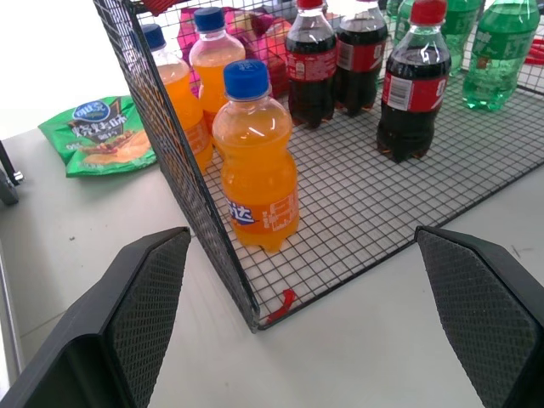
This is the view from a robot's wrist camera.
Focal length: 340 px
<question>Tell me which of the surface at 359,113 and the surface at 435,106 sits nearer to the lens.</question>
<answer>From the camera's viewpoint, the closer of the surface at 359,113 and the surface at 435,106 is the surface at 435,106.</answer>
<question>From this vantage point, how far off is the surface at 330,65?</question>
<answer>The surface at 330,65 sits 389 millimetres from the camera.</answer>
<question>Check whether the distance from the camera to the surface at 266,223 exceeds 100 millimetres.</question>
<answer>Yes.</answer>
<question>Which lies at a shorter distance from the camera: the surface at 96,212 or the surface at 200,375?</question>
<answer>Of the surface at 96,212 and the surface at 200,375, the shallower in depth is the surface at 200,375.</answer>
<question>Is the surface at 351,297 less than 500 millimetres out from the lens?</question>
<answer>Yes.</answer>
